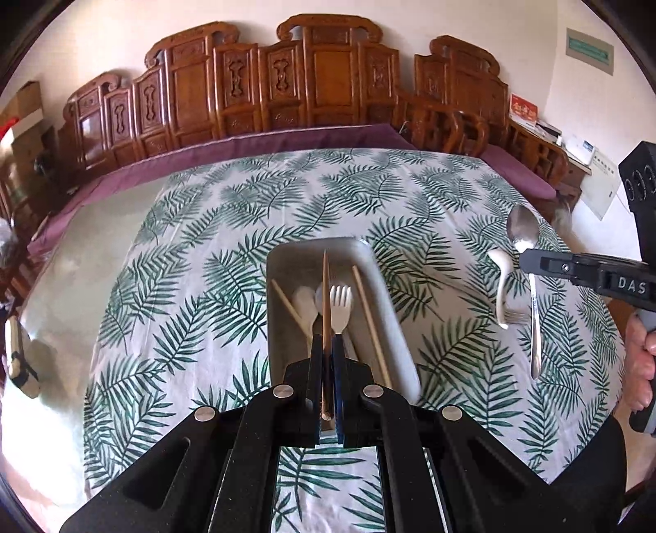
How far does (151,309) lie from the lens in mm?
285

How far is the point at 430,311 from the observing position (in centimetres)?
29.4

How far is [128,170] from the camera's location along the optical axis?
88.7 cm

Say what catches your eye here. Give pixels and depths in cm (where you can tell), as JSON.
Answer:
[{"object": "steel spoon", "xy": [523, 234], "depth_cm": 14.8}, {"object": "brown wooden chopstick", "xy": [326, 295]}]

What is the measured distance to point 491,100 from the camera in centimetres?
99.6

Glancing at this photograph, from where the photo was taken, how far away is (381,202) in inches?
17.37

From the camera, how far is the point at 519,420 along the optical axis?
194mm

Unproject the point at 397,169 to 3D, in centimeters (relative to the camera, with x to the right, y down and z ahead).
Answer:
(16.3, -25.7, 53.8)

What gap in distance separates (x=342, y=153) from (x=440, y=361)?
536 mm

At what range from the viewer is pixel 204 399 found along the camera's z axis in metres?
0.22

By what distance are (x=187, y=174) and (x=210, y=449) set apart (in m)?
0.66

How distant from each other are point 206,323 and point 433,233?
1.197 ft

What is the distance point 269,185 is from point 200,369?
1.232 feet

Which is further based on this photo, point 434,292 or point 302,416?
point 434,292

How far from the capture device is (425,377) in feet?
0.79

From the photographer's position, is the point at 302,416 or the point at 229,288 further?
the point at 229,288

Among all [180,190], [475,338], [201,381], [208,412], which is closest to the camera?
[208,412]

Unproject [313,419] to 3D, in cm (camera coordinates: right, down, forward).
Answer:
(-0.5, 4.4, 7.1)
